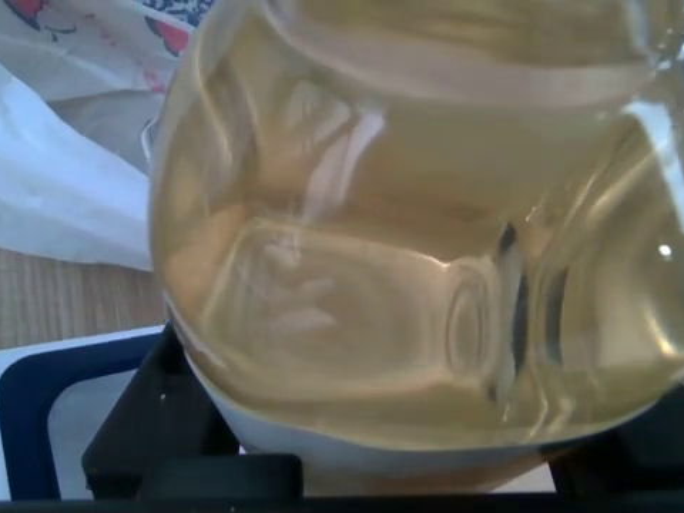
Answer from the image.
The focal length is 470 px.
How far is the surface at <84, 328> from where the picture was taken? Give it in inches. 8.3
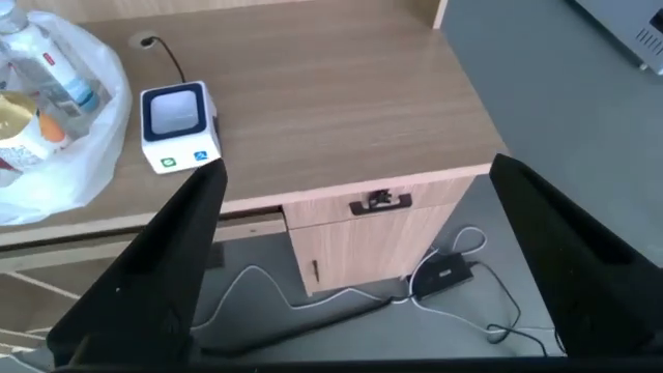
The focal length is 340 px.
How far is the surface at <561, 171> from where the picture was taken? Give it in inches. 55.9
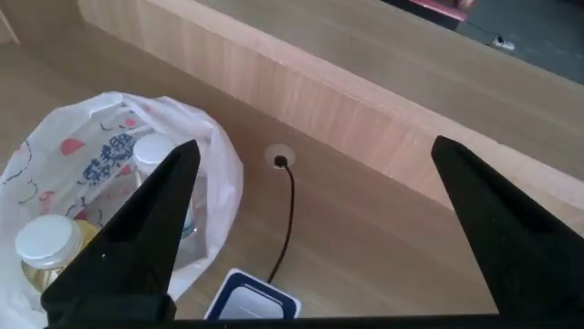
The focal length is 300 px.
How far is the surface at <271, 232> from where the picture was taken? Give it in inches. 18.1
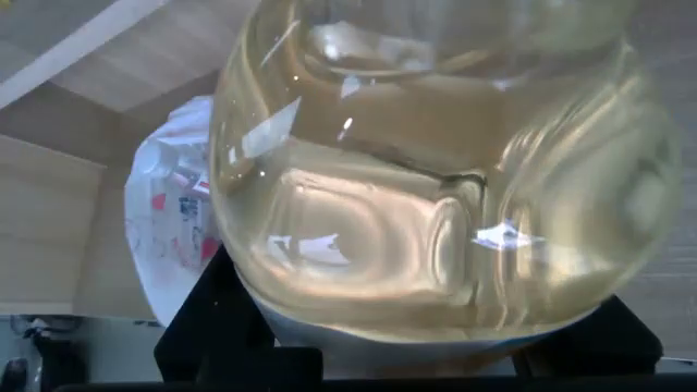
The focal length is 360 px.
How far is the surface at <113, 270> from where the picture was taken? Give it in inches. 27.3
